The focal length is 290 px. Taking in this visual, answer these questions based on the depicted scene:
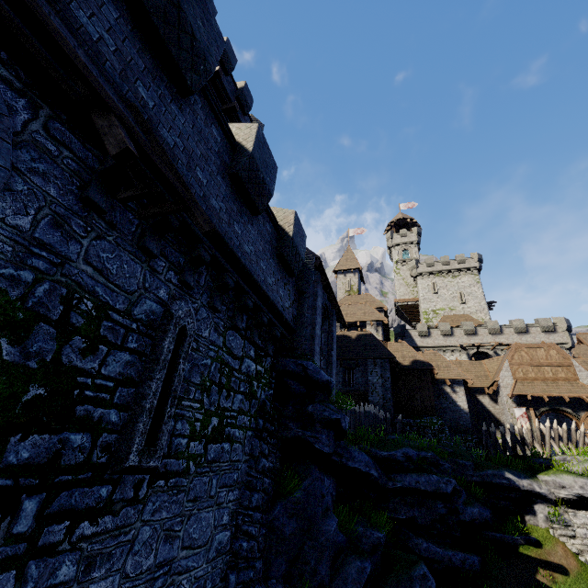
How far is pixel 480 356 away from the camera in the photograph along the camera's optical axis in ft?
135

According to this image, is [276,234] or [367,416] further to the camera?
[367,416]

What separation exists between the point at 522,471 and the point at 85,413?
20530 mm

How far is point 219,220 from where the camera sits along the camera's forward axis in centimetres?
615

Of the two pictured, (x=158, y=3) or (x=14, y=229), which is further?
(x=158, y=3)

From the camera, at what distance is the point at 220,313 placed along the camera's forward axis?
662 centimetres

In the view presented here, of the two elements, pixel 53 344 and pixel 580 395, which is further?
pixel 580 395

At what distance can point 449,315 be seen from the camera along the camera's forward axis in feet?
160

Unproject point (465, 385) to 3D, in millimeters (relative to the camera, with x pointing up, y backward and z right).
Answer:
(-8279, -26625, 15517)

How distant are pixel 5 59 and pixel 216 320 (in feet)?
15.5

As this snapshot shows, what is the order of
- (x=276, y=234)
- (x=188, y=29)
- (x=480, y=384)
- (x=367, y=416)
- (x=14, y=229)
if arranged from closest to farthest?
(x=14, y=229)
(x=188, y=29)
(x=276, y=234)
(x=367, y=416)
(x=480, y=384)

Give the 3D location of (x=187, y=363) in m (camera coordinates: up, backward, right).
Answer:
(-1.29, -5.46, -1.97)

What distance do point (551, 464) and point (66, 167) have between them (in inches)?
949

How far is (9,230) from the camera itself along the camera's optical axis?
3035mm

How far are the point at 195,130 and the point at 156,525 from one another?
266 inches

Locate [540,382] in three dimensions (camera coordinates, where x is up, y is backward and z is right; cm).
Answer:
(-723, -2398, 2012)

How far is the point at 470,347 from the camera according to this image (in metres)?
40.5

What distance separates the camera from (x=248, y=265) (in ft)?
23.9

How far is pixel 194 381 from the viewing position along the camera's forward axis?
559 cm

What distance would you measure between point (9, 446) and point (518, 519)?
2004 centimetres

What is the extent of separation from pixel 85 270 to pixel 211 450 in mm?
4197

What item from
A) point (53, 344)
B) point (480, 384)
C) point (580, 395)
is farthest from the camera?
point (480, 384)

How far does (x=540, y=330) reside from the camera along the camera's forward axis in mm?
38781
